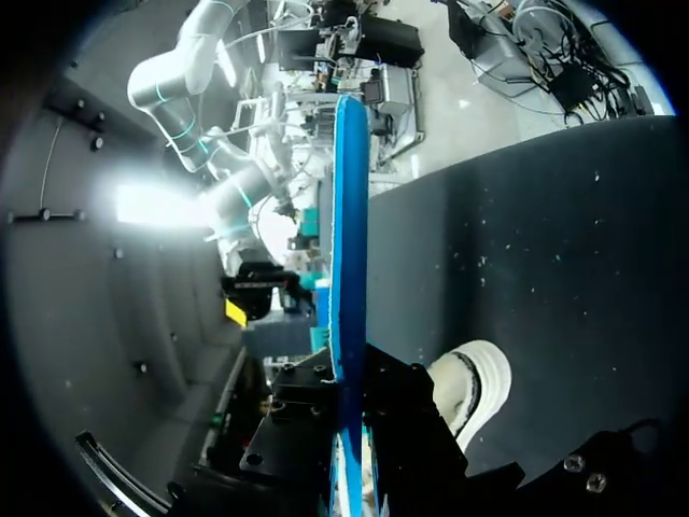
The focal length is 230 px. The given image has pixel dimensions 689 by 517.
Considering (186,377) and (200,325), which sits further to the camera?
(200,325)

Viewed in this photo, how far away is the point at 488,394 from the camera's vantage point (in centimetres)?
14.5

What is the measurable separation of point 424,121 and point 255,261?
5.612 feet

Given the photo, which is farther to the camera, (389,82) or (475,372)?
(389,82)

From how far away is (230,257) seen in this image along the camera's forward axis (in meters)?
0.39

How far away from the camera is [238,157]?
397mm

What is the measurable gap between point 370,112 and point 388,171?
0.68 m

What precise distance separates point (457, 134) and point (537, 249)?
1.35 m

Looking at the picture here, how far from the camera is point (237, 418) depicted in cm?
318.0

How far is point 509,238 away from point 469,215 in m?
0.06

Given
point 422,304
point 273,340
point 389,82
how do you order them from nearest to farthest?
point 422,304 < point 389,82 < point 273,340

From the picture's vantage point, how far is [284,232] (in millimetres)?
4676

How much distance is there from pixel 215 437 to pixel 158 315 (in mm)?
2146

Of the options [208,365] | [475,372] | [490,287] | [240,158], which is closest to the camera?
[475,372]

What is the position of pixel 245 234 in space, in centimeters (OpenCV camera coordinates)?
(-21.7, -6.3, 43.4)

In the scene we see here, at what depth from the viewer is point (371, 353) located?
3.79 inches

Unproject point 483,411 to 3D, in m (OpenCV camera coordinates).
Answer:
(0.119, 0.132, 0.146)

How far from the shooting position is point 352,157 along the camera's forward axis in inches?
2.72

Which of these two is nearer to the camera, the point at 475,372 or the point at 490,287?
the point at 475,372

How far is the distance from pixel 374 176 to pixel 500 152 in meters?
1.26

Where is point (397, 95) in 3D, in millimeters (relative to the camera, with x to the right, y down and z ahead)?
(372, -1348, 1417)

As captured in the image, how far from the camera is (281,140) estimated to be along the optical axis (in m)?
1.23

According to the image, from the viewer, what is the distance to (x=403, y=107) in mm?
1498
